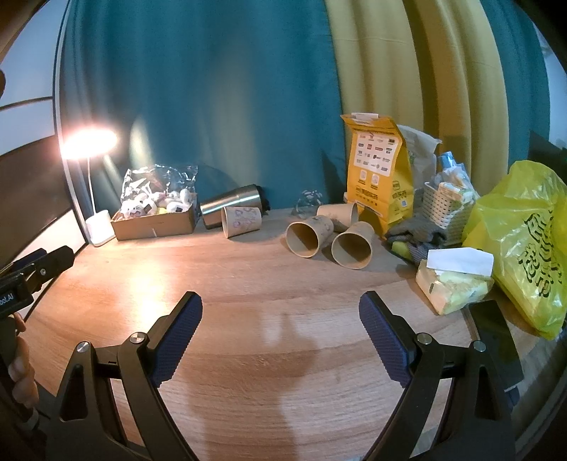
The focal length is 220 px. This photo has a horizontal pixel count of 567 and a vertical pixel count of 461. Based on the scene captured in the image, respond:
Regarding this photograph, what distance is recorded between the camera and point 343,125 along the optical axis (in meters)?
0.547

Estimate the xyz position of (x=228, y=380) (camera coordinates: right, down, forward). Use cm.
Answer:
(-6.3, 17.3, 20.8)

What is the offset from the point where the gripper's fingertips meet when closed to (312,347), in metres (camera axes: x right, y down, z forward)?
(0.036, 0.108, 0.118)

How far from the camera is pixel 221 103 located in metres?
0.479

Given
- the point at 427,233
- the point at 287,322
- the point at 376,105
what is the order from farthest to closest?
the point at 376,105 → the point at 427,233 → the point at 287,322

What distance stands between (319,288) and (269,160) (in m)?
0.380

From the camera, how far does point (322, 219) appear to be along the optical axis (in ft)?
1.437

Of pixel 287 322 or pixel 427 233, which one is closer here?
pixel 287 322

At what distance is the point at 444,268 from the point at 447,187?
6.79 inches

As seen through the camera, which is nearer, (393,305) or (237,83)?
(393,305)

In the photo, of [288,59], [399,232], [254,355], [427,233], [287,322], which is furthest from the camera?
[288,59]

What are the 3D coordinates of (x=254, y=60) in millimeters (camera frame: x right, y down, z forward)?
(-70, -434, 422)

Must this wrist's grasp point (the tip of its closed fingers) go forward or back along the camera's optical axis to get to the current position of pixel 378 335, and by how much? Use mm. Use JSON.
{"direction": "back", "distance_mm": 44}

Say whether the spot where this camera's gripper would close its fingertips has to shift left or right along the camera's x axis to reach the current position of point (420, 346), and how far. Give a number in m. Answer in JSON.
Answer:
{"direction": "right", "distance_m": 0.052}

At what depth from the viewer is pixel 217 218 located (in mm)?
527

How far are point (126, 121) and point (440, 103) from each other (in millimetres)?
902

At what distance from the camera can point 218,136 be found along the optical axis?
0.527m

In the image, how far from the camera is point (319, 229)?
0.401 meters

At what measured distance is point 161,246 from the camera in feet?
1.565

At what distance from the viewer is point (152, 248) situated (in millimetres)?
476

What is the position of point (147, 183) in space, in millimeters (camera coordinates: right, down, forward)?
(-374, -136, 513)

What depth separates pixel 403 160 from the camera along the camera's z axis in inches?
14.48

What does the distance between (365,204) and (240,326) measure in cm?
36.5

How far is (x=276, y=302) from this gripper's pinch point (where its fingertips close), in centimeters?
20.5

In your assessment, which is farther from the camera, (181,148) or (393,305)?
(181,148)

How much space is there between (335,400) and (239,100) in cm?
62.3

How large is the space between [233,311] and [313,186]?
16.83 inches
